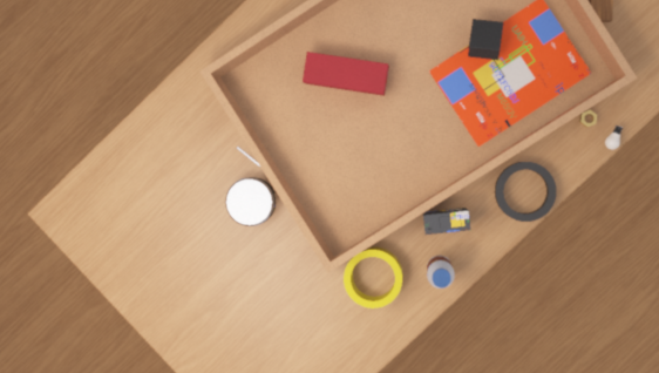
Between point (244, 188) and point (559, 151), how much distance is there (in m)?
0.548

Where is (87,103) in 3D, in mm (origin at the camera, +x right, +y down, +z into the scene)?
(-670, -229, 2338)

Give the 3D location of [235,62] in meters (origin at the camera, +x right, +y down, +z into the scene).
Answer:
(-0.161, -0.212, 1.433)

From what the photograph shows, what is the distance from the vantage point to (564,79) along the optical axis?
4.599ft

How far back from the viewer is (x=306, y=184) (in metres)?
1.465

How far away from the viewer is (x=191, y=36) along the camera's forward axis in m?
2.301

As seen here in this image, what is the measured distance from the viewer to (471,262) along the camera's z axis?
56.79 inches

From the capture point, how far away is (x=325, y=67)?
140.9 cm

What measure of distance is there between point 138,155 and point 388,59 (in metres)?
0.475

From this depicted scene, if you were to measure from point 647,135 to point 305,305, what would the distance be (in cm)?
119.0

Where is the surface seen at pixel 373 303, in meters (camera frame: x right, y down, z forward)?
(0.075, 0.199, 1.415)

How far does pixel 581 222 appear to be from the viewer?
220.9 centimetres

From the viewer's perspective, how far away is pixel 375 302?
1.414 m

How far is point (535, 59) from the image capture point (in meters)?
1.406

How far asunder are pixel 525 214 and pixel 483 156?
0.122 m

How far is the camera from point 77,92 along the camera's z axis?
233.9 cm
